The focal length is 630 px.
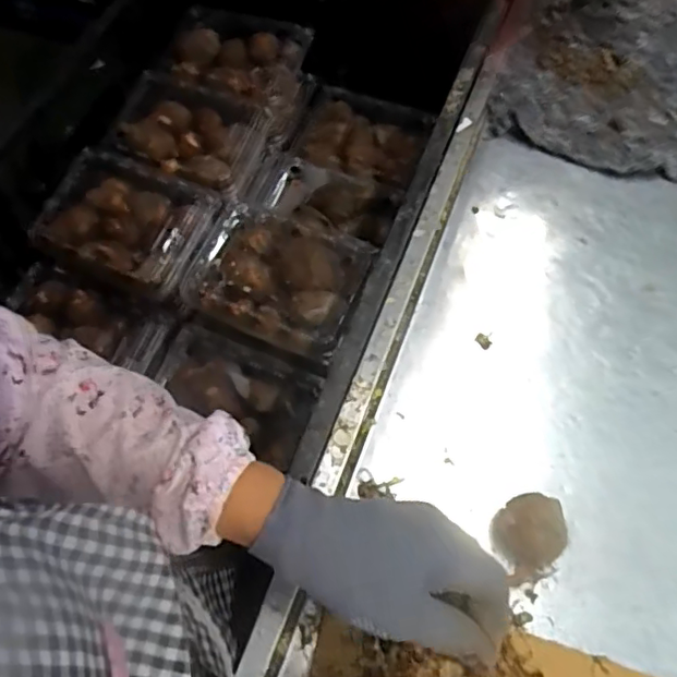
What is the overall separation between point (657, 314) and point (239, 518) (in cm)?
44.7

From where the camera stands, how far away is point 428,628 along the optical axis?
351 mm

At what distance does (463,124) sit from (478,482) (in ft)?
1.186

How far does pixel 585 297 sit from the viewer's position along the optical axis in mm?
610

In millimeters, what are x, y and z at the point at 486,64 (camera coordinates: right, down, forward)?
(164, -307, 697)

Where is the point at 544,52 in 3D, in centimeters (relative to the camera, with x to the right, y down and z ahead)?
(23.6, -33.1, 72.6)

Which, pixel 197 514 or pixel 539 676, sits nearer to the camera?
pixel 197 514

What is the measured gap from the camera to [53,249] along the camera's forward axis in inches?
24.63

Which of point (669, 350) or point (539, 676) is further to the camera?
point (669, 350)

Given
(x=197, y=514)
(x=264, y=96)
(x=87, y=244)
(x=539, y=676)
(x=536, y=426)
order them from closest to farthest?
(x=197, y=514), (x=539, y=676), (x=536, y=426), (x=87, y=244), (x=264, y=96)

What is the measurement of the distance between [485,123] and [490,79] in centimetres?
5.6

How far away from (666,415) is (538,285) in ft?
0.493

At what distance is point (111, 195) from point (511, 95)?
1.465 ft

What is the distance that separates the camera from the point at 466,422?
1.808 feet

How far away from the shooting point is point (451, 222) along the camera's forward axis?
2.092 ft

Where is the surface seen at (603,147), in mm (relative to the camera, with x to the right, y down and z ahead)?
(276, -203, 677)

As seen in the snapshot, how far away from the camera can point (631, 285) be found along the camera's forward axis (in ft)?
2.035

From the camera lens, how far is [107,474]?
0.352 metres

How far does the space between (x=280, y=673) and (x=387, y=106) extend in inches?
24.48

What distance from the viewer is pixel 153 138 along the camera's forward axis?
2.148 feet

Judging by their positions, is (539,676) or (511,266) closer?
(539,676)

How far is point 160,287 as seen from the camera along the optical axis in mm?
609

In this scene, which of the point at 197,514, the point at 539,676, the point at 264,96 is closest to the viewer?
the point at 197,514
